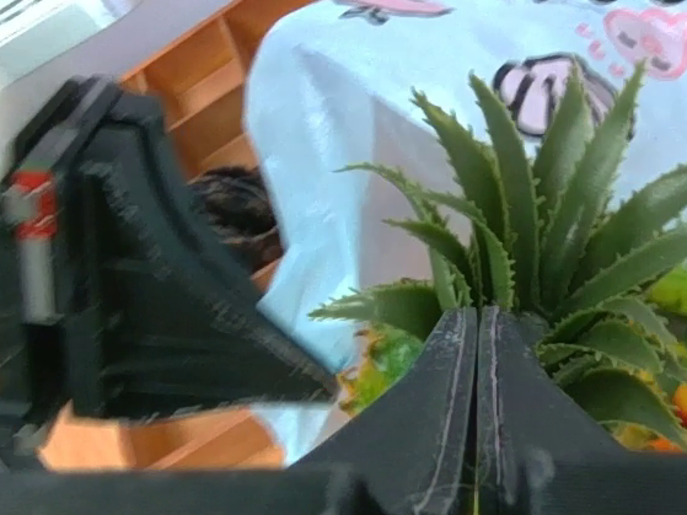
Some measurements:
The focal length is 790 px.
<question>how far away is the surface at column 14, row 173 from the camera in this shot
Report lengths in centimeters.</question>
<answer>22.2 cm</answer>
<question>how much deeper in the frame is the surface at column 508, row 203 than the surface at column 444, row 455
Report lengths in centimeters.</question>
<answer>7.4 cm</answer>
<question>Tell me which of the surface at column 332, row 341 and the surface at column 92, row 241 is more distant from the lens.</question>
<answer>The surface at column 332, row 341</answer>
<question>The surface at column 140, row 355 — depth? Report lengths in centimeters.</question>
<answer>27.0 cm</answer>
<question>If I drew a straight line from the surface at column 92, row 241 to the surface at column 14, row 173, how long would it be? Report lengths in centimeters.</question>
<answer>2.9 cm</answer>
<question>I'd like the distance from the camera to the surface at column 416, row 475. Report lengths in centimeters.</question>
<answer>7.6 cm</answer>
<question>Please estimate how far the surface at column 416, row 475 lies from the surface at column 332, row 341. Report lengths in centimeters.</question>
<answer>21.0 cm</answer>
